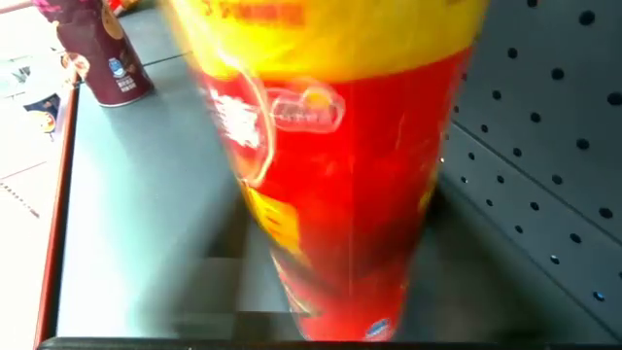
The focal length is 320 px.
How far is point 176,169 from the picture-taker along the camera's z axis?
11.20 inches

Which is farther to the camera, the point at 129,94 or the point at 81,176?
the point at 129,94

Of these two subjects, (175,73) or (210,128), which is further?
(175,73)

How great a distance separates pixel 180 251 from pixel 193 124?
0.148 metres

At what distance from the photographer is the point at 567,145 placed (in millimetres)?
165

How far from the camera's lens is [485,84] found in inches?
7.74

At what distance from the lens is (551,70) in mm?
159

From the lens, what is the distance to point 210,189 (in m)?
0.267

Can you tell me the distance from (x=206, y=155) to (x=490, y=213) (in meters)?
0.238

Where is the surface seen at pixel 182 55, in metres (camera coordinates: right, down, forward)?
(-0.178, -0.165, 0.438)

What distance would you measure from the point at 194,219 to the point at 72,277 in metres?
0.089

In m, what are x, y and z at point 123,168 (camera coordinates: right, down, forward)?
(-0.171, -0.007, 0.289)

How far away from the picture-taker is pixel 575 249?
0.181 meters

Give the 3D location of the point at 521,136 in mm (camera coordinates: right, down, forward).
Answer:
(121, -23, 187)

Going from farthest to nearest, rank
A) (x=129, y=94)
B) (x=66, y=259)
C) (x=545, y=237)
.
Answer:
(x=129, y=94), (x=66, y=259), (x=545, y=237)

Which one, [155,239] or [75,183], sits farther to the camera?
[75,183]

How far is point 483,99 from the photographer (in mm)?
202

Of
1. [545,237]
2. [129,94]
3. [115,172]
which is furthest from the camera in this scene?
[129,94]

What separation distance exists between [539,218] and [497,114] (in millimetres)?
68

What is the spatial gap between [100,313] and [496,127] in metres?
0.275

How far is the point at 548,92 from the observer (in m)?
0.164

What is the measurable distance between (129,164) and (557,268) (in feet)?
1.103

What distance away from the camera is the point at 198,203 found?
0.257m
